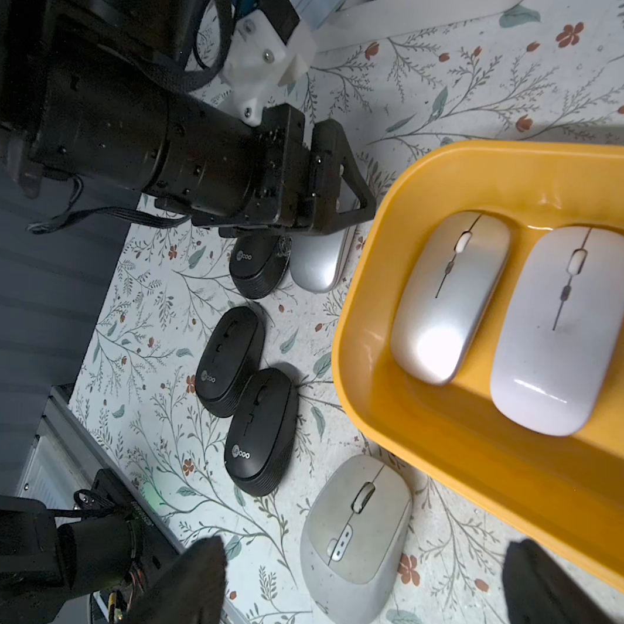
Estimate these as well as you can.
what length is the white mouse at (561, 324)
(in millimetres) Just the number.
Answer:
110
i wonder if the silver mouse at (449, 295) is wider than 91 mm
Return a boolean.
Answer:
False
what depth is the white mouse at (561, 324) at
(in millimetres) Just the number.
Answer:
213
